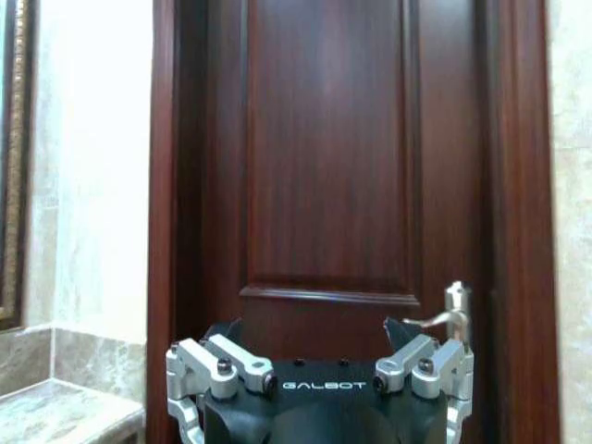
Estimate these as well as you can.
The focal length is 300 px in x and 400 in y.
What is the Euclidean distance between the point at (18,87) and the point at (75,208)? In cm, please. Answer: approx. 26.1 centimeters
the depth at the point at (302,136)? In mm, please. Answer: approx. 706 millimeters
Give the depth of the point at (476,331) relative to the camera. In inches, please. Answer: approx. 21.8 inches
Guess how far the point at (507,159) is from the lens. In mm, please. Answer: approx. 465 millimeters
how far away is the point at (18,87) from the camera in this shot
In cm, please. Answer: approx. 76.7 centimeters
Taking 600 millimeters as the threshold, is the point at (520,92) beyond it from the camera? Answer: no
